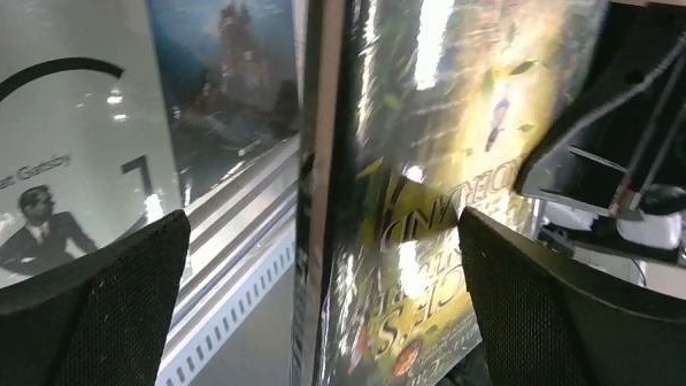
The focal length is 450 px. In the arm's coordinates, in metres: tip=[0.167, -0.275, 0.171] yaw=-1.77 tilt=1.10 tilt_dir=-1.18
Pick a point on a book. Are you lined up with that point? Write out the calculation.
Book: pixel (63, 164)
Where the gripper would land if lowered vertically: (320, 213)
Offset right in the picture ≈ -0.011 m
Offset up in the picture ≈ -0.005 m (measured parallel to the ground, though from here the point appears above the landing spot)
Picture right, in the arm's axes = (cos(yaw), sin(yaw)) = (cos(-1.77), sin(-1.77)) = (-0.198, -0.980)
Picture up, in the arm's axes = (-sin(yaw), cos(yaw)) = (0.980, -0.198)
Move = offset right × picture right + offset up × picture up = -0.011 × (-0.198, -0.980) + (-0.005) × (0.980, -0.198) = (-0.003, 0.012) m
New position = tip + move = (0.167, -0.275) + (-0.003, 0.012) = (0.164, -0.263) m
Length of the move = √((-0.003)² + 0.012²) = 0.012 m
Lined up (within 0.02 m)? 0.012 < 0.02, so yes
